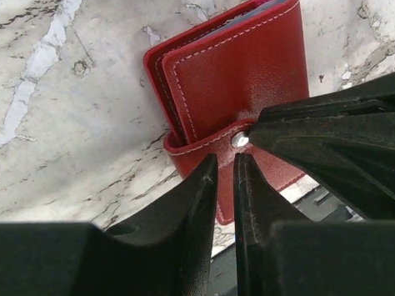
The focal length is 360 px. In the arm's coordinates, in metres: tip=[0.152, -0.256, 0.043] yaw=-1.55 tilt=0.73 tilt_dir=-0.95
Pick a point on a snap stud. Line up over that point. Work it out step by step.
Snap stud: pixel (240, 138)
Going straight down, the gripper lands at: (210, 147)
Error right in the picture ≈ 0.014 m
Error up in the picture ≈ 0.001 m
Picture right, in the arm's axes = (cos(yaw), sin(yaw)) = (cos(-1.55), sin(-1.55)) = (0.021, -1.000)
Picture up, in the arm's axes = (-sin(yaw), cos(yaw)) = (1.000, 0.021)
Move = error right * picture right + error up * picture up = 0.014 * (0.021, -1.000) + 0.001 * (1.000, 0.021) = (0.001, -0.014) m
Goal = tip + move = (0.152, -0.256) + (0.001, -0.014) = (0.153, -0.270) m
Distance to move = sqrt(0.001^2 + (-0.014)^2) = 0.014 m
Lined up before moving (within 0.02 m)? 0.014 < 0.02, so yes
